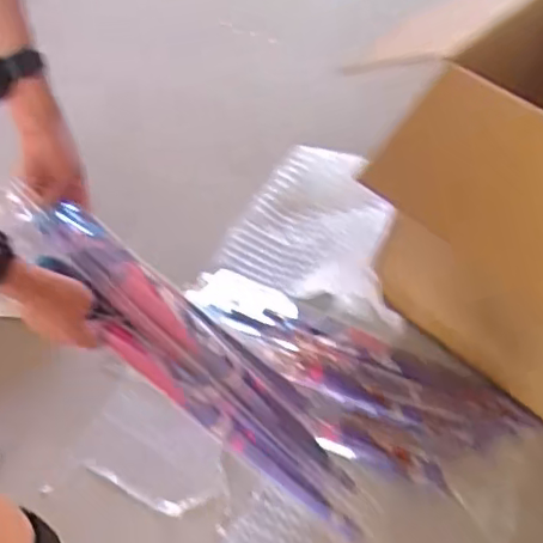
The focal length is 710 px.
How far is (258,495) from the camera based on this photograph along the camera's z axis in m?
1.09

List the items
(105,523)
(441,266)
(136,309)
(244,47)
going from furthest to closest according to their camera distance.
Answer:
(244,47)
(441,266)
(105,523)
(136,309)

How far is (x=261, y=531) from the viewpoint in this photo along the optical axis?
1.06 meters

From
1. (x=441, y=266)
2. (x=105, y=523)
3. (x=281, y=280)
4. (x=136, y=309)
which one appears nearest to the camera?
(x=136, y=309)

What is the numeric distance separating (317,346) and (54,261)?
562 mm

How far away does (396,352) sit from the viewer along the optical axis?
127.4cm

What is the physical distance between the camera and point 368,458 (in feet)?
3.74

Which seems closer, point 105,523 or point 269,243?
point 105,523

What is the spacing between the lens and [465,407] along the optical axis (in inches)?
47.03

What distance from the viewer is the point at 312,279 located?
1.29 metres

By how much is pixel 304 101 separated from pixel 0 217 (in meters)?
0.89

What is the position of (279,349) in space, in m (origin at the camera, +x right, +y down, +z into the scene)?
(0.011, 0.132, 1.223)

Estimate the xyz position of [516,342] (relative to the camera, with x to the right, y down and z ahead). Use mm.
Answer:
(381, 110, 1183)

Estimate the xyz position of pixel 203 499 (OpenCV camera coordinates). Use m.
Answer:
(-0.103, 0.342, 1.081)

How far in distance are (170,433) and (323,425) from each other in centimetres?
24.3

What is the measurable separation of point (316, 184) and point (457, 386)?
46.4 cm

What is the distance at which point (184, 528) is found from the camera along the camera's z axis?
41.46 inches

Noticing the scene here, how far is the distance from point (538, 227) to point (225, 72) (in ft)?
2.34

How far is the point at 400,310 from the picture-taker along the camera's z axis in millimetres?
1256

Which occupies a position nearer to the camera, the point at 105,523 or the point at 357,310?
the point at 105,523

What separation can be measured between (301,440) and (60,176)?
1.482 ft

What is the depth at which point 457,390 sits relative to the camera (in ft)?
4.04
